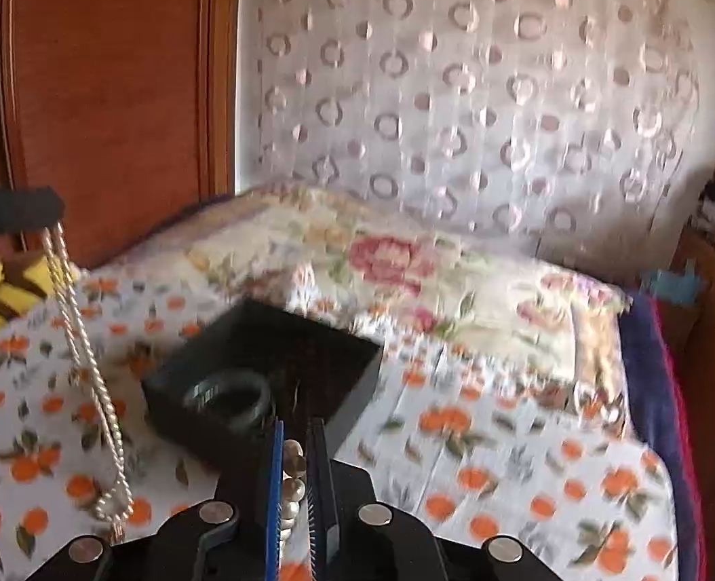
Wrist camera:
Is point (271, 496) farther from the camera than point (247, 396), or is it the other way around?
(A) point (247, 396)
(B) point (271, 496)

(A) point (247, 396)

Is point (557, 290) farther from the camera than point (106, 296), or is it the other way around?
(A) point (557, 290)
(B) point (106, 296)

(A) point (557, 290)

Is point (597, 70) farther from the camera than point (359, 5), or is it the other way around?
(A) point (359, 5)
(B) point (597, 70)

(A) point (359, 5)

